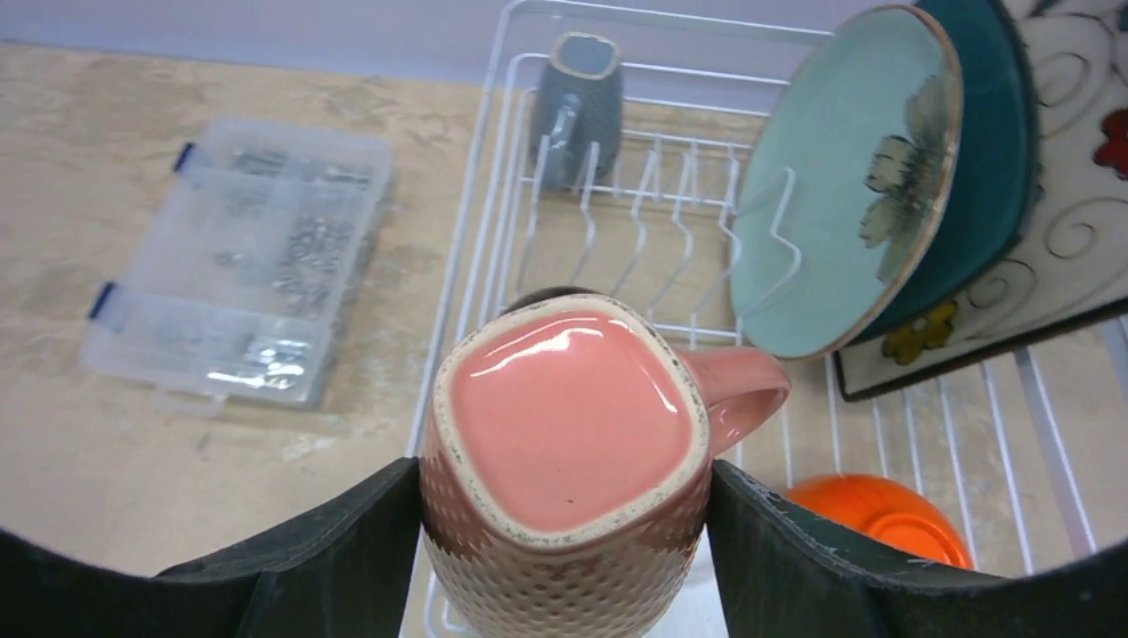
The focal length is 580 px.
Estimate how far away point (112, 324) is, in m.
0.348
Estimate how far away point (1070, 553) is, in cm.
36.1
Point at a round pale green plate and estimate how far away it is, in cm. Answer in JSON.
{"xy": [838, 186], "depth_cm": 33.0}
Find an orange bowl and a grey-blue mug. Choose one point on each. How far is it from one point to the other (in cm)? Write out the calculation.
Orange bowl: at (885, 523), depth: about 28.2 cm
Grey-blue mug: at (583, 99), depth: about 36.6 cm
Gap in the image plane: about 28.3 cm
Depth gap = 36.6 - 28.2 = 8.4 cm
Total distance = sqrt(gap in the image plane^2 + depth gap^2) = sqrt(28.3^2 + 8.4^2) = 29.5 cm
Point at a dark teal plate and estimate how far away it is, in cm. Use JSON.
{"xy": [991, 160], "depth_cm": 25.1}
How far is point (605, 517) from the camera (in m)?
0.100
